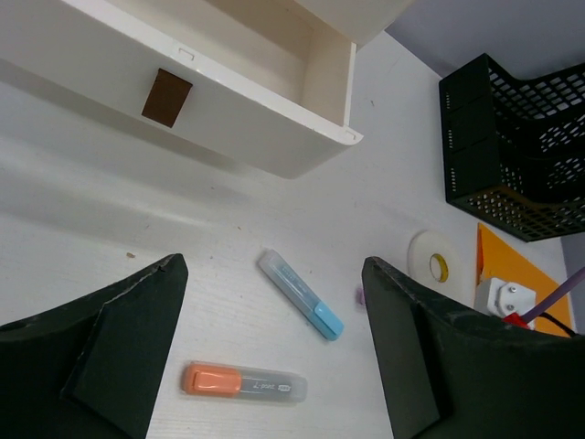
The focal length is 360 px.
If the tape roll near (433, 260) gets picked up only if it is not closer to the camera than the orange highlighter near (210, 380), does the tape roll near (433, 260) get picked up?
yes
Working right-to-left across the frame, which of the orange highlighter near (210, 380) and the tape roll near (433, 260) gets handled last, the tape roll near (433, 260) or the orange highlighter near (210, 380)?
the orange highlighter
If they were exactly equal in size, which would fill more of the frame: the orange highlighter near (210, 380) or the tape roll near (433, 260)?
the orange highlighter
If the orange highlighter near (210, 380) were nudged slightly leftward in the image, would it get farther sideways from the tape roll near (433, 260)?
yes
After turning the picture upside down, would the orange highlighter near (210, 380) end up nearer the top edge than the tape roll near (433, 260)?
yes
